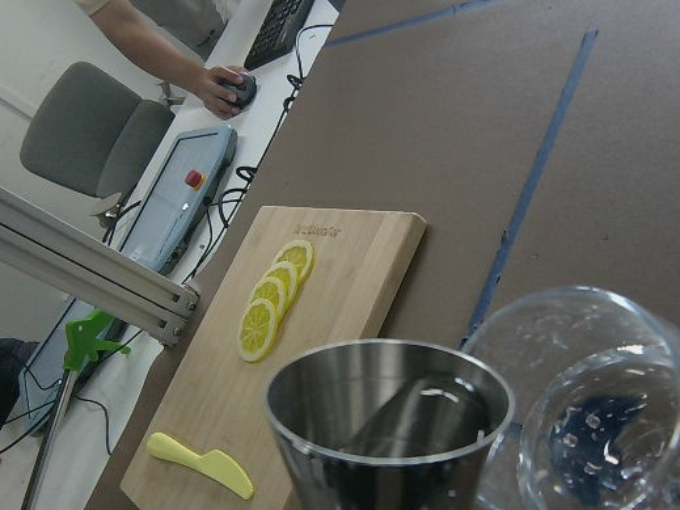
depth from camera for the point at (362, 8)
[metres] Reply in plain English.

The depth is 0.786 m.

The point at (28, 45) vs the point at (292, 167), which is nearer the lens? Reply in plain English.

The nearer one is the point at (292, 167).

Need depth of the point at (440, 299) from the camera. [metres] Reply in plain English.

Roughly 0.456 m from the viewpoint.

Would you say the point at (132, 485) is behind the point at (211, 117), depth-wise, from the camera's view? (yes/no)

No.

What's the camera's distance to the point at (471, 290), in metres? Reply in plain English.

0.441 m.

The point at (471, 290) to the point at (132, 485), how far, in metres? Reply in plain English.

They're about 0.383 m apart.

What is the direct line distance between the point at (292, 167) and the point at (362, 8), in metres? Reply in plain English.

That's roughly 0.240 m.

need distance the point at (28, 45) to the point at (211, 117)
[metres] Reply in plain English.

Somewhere around 1.508 m.

